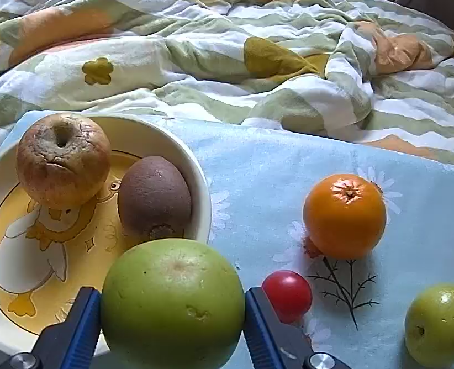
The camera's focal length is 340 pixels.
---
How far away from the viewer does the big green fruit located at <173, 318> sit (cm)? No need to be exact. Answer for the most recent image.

Approximately 9 centimetres.

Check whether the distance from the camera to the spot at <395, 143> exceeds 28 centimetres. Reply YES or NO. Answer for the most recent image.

YES.

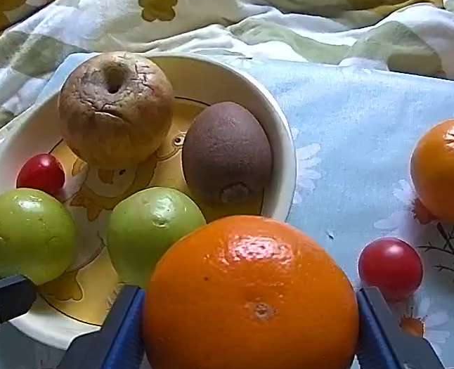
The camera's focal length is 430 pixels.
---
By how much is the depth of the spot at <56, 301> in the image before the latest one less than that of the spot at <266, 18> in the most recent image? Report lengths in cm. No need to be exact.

43 centimetres.

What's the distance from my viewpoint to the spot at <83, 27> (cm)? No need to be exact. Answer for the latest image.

Approximately 65 centimetres.

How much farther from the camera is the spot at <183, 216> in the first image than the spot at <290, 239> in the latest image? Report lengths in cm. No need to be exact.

11 centimetres.

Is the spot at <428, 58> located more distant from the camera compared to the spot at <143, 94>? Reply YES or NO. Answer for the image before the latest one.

YES.

